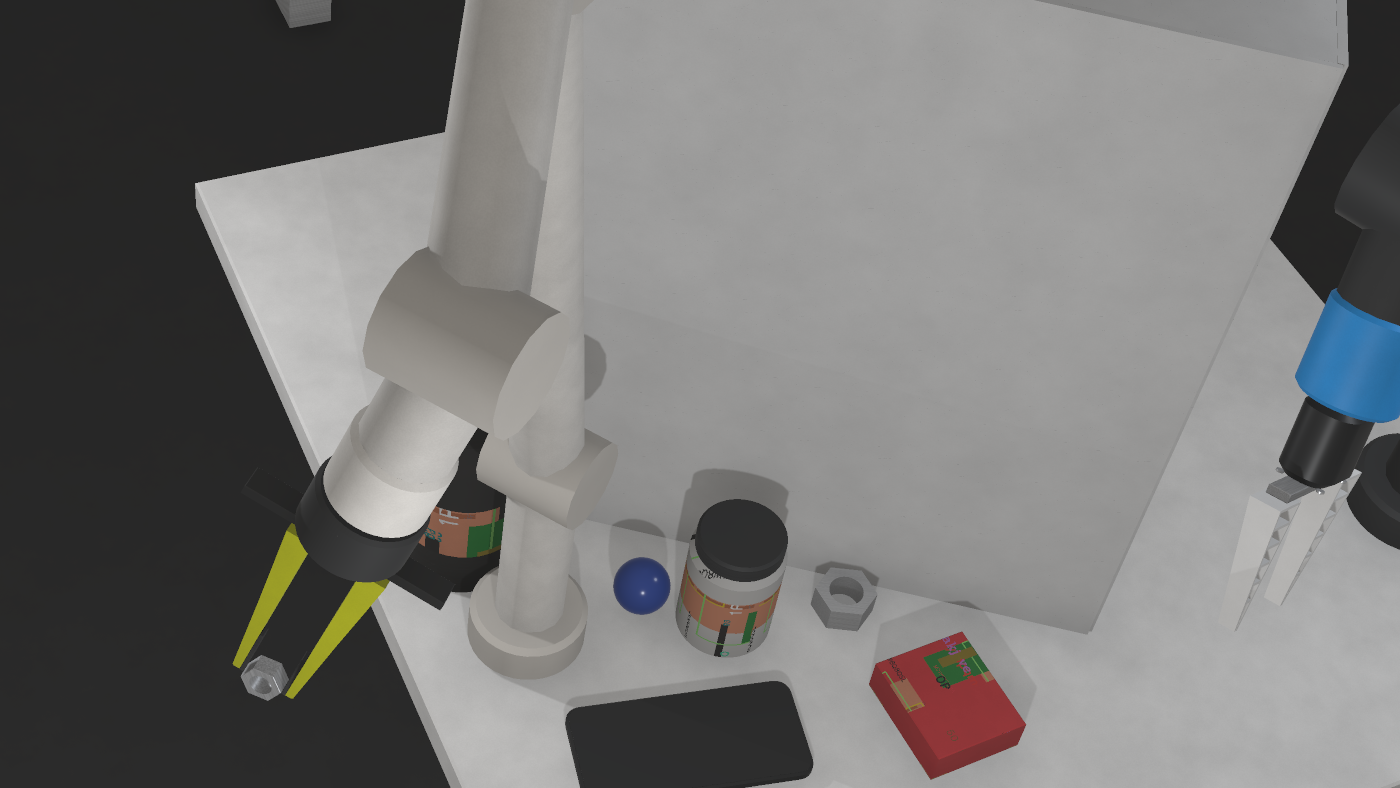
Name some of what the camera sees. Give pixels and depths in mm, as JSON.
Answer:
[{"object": "ball", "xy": [641, 585], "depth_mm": 1511}, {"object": "nut", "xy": [850, 588], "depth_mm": 1567}]

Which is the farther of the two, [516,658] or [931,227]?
[516,658]

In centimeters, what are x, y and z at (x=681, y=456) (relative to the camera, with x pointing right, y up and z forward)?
(-1.3, -4.3, 151.9)

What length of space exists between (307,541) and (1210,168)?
1.847ft

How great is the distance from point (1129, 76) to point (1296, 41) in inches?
3.57

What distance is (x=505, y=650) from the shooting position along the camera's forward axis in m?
1.466

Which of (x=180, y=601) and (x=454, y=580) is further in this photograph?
(x=180, y=601)

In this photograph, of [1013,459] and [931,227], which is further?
[1013,459]

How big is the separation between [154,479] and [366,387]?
932 mm

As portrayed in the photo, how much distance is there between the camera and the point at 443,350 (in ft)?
3.022

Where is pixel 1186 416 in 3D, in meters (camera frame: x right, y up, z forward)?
(0.310, -0.014, 1.407)

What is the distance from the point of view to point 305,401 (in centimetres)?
162.7

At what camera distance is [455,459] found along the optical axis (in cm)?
98.4

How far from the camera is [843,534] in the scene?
1.548 metres

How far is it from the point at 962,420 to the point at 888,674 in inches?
7.38

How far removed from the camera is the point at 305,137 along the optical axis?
289.7 centimetres

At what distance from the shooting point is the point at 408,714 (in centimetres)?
233.3

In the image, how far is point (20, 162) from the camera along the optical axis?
9.177 feet
